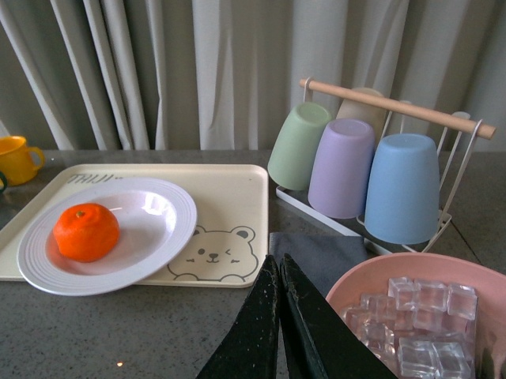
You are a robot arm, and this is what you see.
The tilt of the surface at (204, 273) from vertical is 89 degrees.
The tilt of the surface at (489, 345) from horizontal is 21 degrees.
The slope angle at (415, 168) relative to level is 76 degrees.
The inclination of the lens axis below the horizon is 34 degrees.
